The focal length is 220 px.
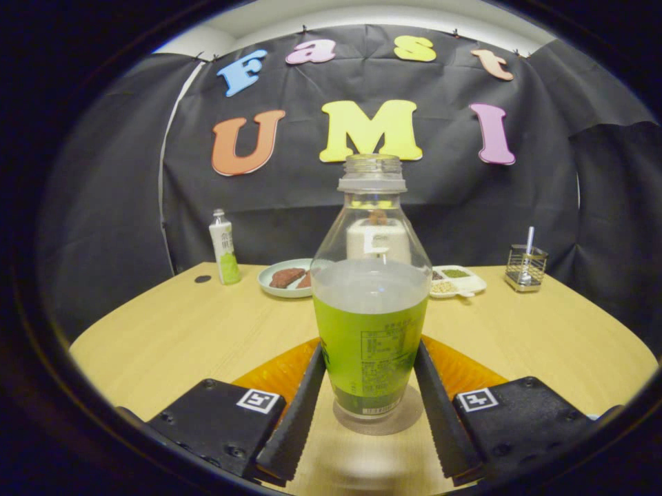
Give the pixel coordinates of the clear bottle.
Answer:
(371, 303)

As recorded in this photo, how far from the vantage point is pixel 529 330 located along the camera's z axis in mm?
211

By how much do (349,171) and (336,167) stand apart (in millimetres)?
607

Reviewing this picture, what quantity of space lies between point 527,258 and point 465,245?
1.028ft

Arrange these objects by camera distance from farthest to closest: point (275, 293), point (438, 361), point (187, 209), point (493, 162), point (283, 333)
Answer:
point (187, 209) > point (493, 162) > point (275, 293) > point (283, 333) > point (438, 361)

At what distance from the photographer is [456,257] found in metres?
0.640

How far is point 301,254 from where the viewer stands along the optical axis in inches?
28.37

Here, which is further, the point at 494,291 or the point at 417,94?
the point at 417,94

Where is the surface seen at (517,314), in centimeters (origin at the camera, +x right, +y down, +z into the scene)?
(31.2, 13.3, 26.2)

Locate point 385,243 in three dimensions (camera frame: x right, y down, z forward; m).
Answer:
(0.024, -0.002, 0.098)

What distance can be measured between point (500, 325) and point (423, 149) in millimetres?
612

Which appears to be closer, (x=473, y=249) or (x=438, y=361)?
(x=438, y=361)

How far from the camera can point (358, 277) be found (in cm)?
9.6

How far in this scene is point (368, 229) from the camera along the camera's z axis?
10.1cm

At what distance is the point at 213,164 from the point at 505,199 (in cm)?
106.4

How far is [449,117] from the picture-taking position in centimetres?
54.4

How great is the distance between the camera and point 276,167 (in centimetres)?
68.6

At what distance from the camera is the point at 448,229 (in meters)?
0.628
